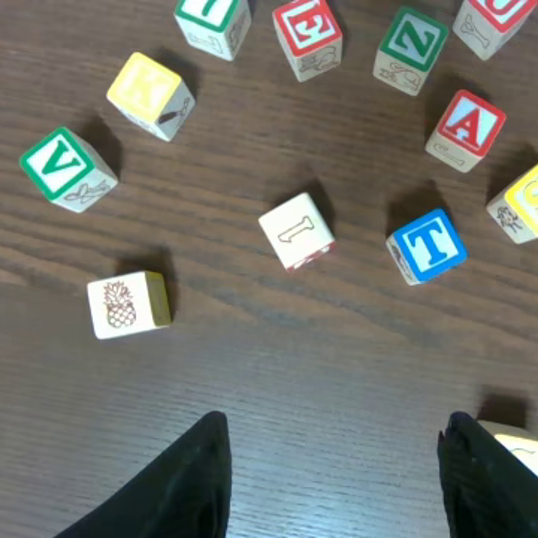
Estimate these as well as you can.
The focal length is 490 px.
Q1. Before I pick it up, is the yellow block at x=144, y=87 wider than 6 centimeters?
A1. No

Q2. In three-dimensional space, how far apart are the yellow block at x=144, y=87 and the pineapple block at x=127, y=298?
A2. Approximately 11.2 centimeters

